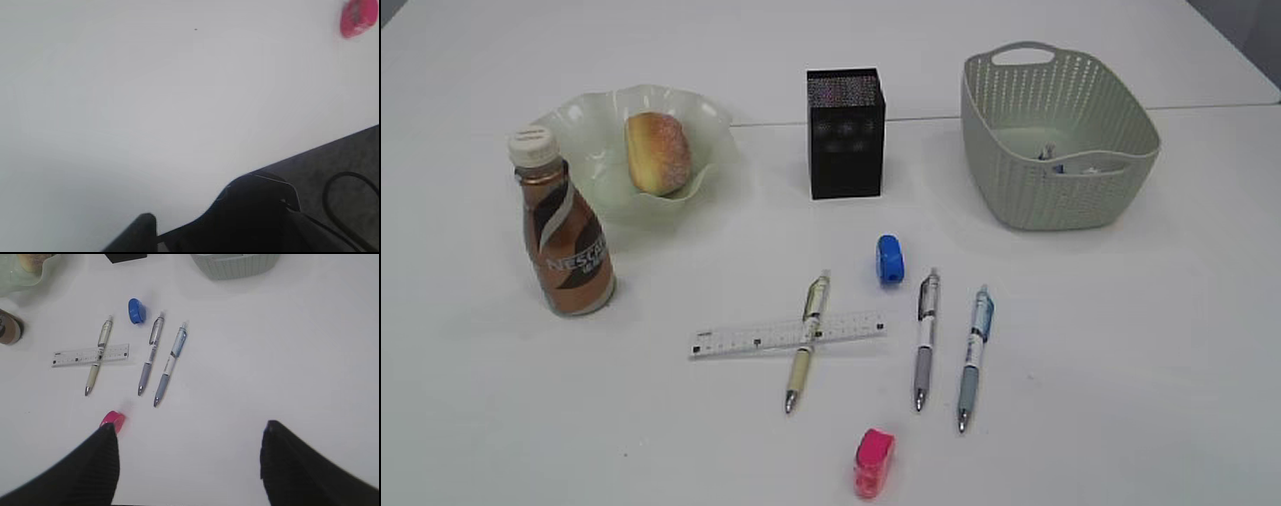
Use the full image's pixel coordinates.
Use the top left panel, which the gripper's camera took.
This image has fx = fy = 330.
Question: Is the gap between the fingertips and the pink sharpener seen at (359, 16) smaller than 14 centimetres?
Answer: no

